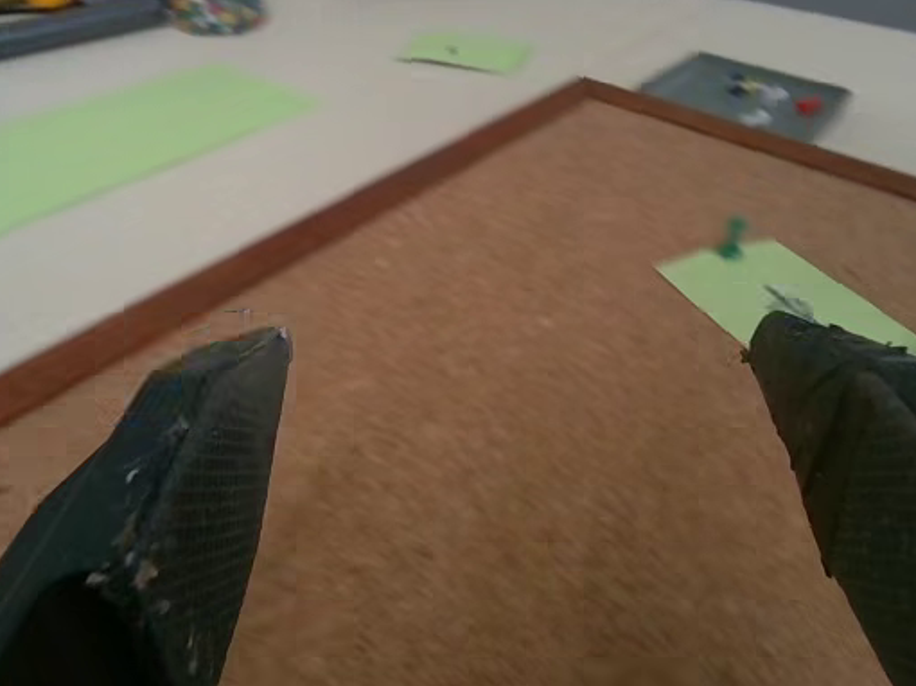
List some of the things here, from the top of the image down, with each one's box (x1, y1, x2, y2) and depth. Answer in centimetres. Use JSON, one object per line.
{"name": "small green paper", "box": [401, 32, 532, 75], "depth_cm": 44.6}
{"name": "gray tray", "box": [639, 52, 851, 144], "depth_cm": 40.9}
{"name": "green push pin", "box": [717, 217, 747, 260], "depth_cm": 24.7}

